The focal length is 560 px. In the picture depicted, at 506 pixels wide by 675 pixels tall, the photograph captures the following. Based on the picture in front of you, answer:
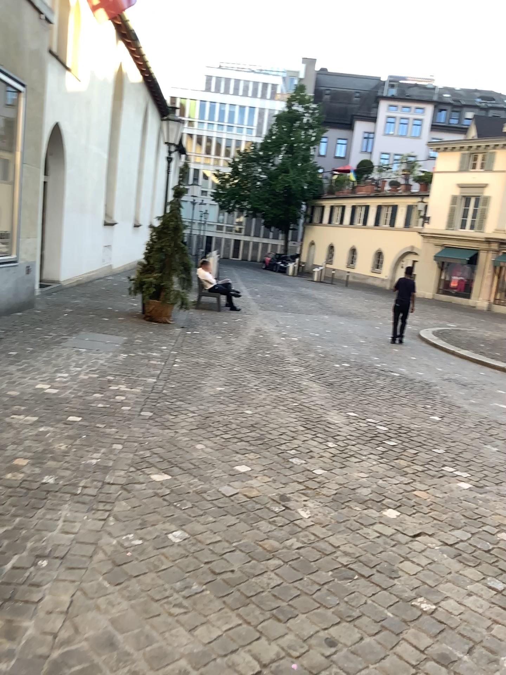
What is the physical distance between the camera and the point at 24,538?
260 cm

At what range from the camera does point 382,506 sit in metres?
3.42

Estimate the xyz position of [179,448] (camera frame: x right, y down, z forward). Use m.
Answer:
(-0.53, 0.86, 4.07)

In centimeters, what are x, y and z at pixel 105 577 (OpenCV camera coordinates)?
(-61, 104, 235)

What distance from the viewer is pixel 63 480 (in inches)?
129

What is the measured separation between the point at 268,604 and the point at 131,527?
0.86 metres

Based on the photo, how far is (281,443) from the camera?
4.43m

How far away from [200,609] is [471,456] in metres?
3.15

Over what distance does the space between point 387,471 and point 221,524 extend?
156cm

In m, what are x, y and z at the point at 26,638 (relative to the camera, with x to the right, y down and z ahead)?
(-0.79, 1.07, 1.95)

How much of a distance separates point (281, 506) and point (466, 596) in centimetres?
110

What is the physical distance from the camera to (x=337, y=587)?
97.6 inches

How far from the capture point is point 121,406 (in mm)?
4926

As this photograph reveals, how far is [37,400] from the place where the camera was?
15.7 ft

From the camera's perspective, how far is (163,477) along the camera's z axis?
351 centimetres

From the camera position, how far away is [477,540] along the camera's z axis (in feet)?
10.1
